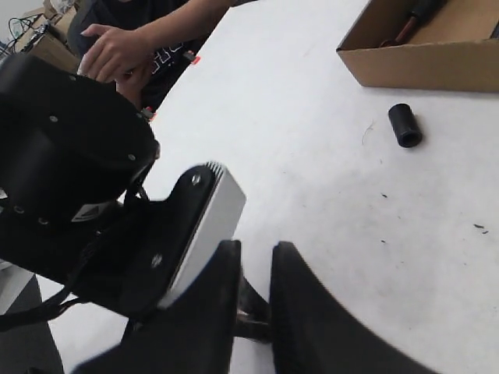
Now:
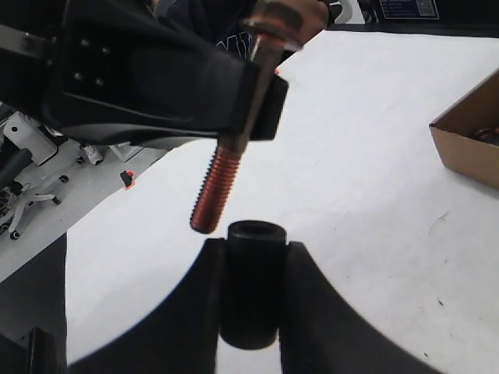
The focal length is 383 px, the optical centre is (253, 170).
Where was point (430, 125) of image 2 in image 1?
[337, 50]
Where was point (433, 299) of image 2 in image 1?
[378, 195]
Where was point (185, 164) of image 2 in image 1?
hidden
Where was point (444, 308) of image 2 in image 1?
[389, 199]
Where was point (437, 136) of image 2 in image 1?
[346, 58]
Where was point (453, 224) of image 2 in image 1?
[380, 130]
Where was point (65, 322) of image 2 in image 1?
[54, 351]
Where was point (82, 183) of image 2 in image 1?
hidden
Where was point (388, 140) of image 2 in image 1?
[310, 81]
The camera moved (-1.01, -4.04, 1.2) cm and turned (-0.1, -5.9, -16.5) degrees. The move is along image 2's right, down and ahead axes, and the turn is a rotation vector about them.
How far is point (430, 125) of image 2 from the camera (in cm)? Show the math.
Same point in image 1: (337, 50)
Lens distortion: small
With the camera's turn undone = (337, 50) rotated by (0.1, 5.9, 16.5) degrees = (411, 81)
Shift in y = 81 - 125 = -44 px
Pixels from centre = 81 - 170 = -89 px
Depth = (focal length × move down - pixels from centre × move ahead) / shift = (383 × (-4.04) - (-89) × 1.2) / (-44) = (-1547.32 - (-106.8)) / (-44) = -1440.52 / (-44) = 32.7 cm
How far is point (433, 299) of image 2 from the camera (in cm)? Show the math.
Same point in image 1: (378, 195)
Lens distortion: small
With the camera's turn undone = (378, 195) rotated by (0.1, 5.9, 16.5) degrees = (410, 237)
Shift in y = 237 - 299 = -62 px
Pixels from centre = 237 - 170 = 67 px
Depth = (focal length × move down - pixels from centre × move ahead) / shift = (383 × (-4.04) - 67 × 1.2) / (-62) = (-1547.32 - 80.4) / (-62) = -1627.72 / (-62) = 26.3 cm
